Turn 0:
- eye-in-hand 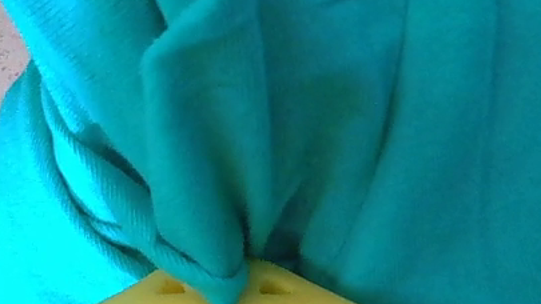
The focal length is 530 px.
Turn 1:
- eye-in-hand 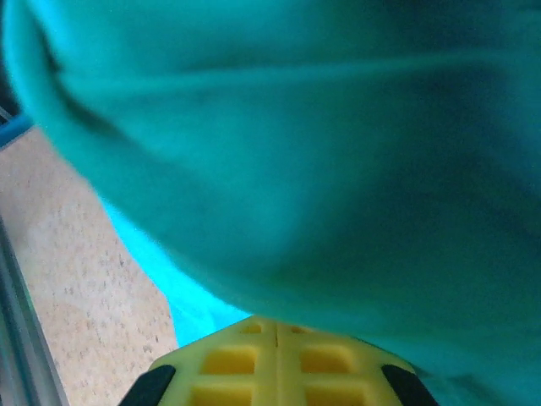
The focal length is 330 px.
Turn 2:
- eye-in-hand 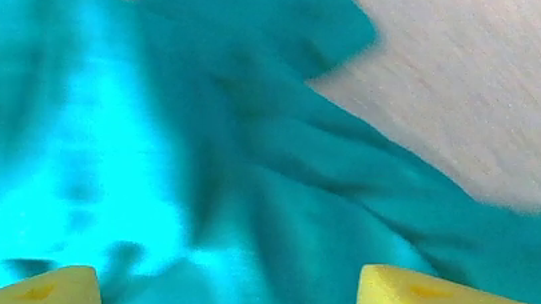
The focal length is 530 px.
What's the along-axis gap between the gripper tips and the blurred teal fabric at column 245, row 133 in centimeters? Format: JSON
{"estimate_cm": 14.8}
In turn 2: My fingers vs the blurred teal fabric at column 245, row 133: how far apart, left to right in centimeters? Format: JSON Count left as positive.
{"left_cm": -1.0}
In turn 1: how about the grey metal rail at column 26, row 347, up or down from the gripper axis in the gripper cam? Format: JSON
{"estimate": "down"}
